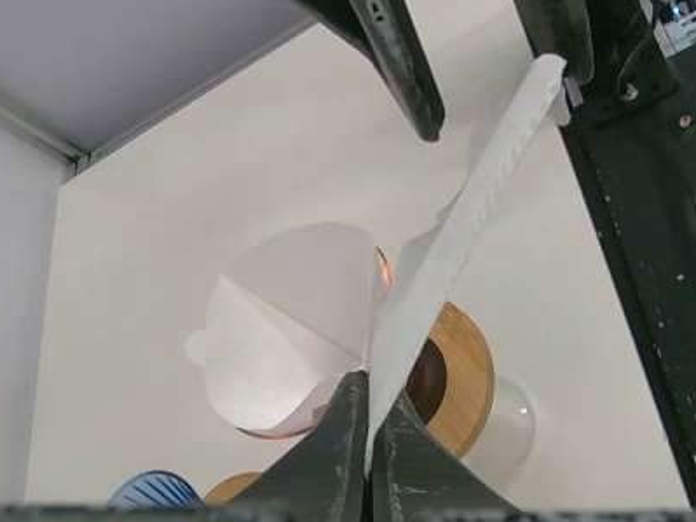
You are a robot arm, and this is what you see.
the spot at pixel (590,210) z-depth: 0.547m.
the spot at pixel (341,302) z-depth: 0.350m.
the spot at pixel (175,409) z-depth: 0.718m.
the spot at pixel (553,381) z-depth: 0.504m.
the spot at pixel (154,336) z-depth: 0.785m.
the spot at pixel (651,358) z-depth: 0.471m.
